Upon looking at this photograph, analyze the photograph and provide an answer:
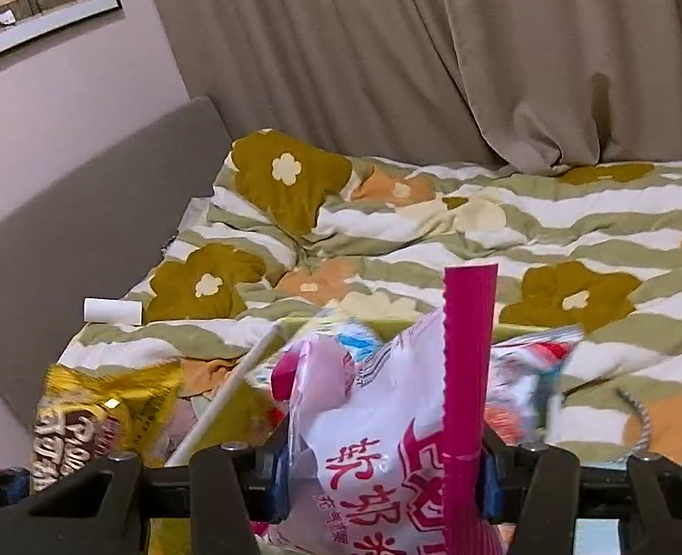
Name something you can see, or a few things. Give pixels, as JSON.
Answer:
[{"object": "pink bag", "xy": [373, 429]}]

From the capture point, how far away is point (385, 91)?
56.73 inches

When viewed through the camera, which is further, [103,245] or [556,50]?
[103,245]

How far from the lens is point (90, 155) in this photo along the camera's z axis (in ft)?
4.36

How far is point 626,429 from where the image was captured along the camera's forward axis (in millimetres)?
574

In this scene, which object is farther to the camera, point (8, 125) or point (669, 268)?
point (8, 125)

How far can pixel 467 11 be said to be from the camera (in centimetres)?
109.7

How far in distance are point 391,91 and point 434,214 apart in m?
0.51

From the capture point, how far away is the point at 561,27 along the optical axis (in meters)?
1.06

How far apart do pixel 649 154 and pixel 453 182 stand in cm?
53.7

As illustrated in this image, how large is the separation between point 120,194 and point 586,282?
3.764 feet

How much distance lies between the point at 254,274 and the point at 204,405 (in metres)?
0.36

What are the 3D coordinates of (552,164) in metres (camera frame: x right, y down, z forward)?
(0.528, -0.292, 1.205)

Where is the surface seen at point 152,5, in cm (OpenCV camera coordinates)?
(-64.3, -91.2, 148.4)

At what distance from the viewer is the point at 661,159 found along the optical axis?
1.14m

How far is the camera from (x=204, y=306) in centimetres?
107.2

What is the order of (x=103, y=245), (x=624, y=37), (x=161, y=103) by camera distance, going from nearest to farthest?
(x=624, y=37), (x=103, y=245), (x=161, y=103)

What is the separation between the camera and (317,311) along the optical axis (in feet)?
3.07
